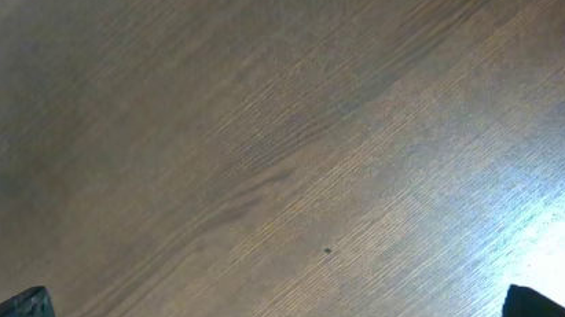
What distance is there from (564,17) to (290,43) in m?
0.22

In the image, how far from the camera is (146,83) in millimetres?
380

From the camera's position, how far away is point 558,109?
1.182 ft

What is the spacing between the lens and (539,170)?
14.17 inches

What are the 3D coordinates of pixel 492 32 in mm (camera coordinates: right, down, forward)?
(171, -103, 365)

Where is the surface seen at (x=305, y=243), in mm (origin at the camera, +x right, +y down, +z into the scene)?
(19, 70, 369)

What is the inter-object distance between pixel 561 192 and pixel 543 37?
0.12 metres

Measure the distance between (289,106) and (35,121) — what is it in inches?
8.83

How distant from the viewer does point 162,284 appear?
37.5 centimetres

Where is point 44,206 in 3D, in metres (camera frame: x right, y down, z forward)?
(-0.208, 0.042, 0.382)

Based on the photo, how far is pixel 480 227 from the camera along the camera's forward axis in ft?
1.19

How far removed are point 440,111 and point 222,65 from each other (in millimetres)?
185

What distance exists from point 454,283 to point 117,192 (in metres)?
0.29

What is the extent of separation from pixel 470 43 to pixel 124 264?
34.2cm

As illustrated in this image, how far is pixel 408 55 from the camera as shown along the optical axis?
1.207 feet

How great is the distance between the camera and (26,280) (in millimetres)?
382

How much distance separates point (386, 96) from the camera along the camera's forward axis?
1.208 feet

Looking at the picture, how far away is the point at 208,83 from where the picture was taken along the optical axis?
1.236ft
